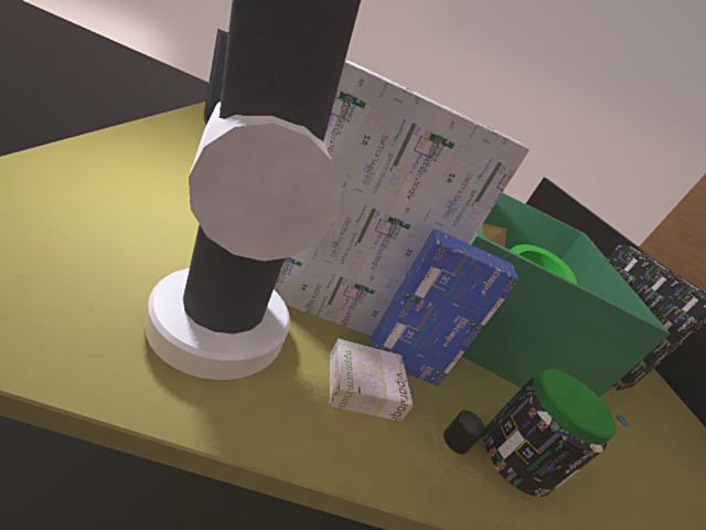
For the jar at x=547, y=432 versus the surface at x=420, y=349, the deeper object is the surface at x=420, y=349.
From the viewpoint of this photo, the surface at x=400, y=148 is 0.38 m away.
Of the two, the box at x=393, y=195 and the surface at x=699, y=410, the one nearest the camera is the box at x=393, y=195.
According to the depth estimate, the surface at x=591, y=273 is 0.67 m from the camera.
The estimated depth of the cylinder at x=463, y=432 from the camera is 0.39 m.
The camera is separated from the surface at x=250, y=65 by 0.24 m.
